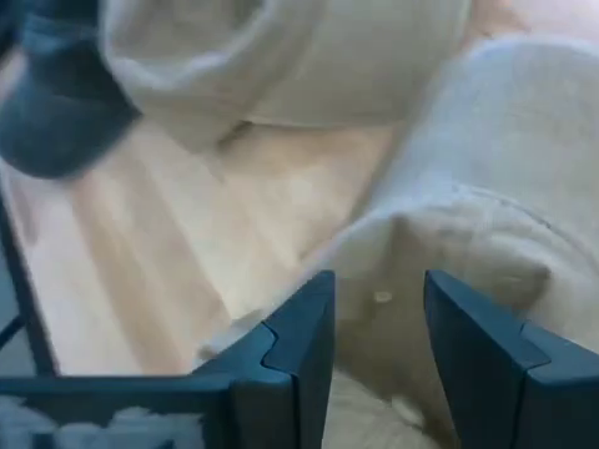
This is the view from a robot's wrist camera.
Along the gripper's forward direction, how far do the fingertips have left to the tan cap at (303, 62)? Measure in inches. Approximately 5.3 inches.
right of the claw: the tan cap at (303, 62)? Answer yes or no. No.
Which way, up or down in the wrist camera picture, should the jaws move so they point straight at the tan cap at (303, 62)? Up.
